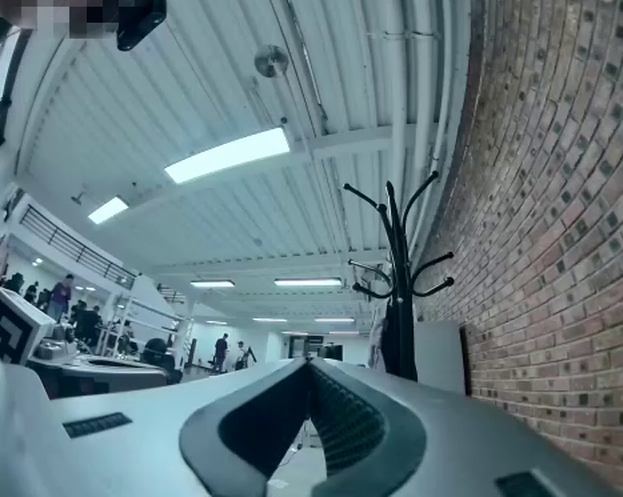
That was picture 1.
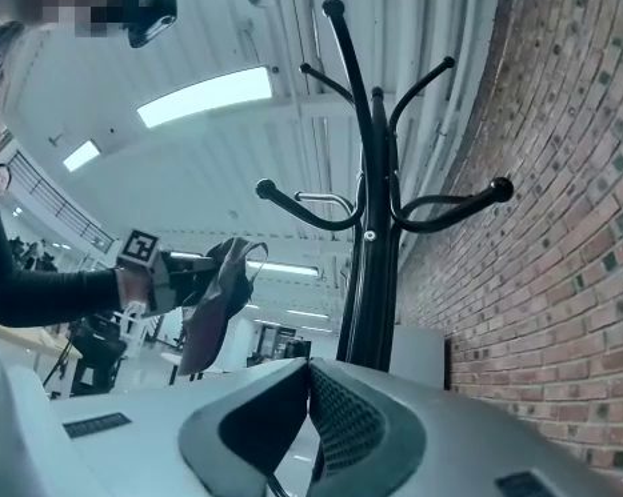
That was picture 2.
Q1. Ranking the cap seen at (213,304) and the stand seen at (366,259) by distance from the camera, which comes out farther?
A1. The more distant is the cap.

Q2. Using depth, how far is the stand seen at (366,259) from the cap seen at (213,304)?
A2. It comes to 0.27 m.

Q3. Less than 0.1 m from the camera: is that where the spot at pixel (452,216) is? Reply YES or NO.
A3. NO

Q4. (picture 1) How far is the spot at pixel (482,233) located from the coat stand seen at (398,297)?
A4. approx 1.02 m

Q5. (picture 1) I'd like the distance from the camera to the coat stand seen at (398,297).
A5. Its depth is about 0.49 m.

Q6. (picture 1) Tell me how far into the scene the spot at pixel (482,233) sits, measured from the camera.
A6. Its depth is about 1.03 m.

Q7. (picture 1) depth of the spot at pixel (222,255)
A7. I'd estimate 3.67 m.

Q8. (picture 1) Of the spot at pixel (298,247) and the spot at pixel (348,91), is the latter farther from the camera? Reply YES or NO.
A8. NO

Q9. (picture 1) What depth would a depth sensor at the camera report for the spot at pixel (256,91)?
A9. Somewhere near 1.36 m.

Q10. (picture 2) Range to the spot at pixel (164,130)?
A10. It's 1.57 m away.

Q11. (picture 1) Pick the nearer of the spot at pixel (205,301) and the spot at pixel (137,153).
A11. The spot at pixel (137,153), I think.

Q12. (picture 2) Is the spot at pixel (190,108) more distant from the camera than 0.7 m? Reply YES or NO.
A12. YES

